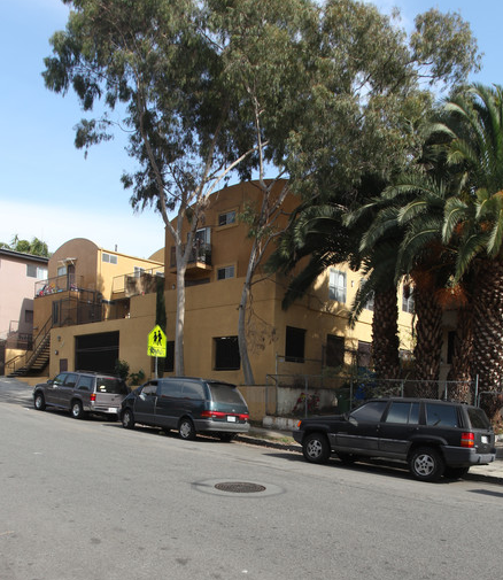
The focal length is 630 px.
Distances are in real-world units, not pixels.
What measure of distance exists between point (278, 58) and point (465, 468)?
1352cm

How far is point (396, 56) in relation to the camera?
65.1ft

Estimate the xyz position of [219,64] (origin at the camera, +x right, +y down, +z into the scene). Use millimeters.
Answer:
(-1157, -8230, 23358)

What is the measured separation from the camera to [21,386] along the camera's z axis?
3287 cm

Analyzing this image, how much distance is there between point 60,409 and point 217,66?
543 inches

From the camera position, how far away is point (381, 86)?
20.5 meters

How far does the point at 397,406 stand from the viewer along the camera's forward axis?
13.0 meters

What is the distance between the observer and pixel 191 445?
15475 millimetres

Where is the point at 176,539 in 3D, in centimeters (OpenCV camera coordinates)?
(-79, 263, 657)

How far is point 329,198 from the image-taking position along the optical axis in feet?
66.1

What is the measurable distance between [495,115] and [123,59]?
526 inches

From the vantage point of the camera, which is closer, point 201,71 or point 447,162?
point 447,162

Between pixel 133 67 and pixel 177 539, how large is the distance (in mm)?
20641

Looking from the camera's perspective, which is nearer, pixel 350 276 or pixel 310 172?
pixel 310 172

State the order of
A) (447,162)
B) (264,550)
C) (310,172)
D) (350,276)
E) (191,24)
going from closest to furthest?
1. (264,550)
2. (447,162)
3. (310,172)
4. (191,24)
5. (350,276)

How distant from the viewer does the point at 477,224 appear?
1635 centimetres

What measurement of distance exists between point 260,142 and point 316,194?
12.8 feet

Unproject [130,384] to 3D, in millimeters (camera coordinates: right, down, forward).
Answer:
(-5619, 4372, 29151)

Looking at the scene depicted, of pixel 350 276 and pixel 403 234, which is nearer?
pixel 403 234

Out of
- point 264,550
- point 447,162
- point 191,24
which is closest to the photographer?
point 264,550

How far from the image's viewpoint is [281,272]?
23.3 m

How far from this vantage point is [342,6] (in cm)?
1913

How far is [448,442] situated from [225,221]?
17691 millimetres
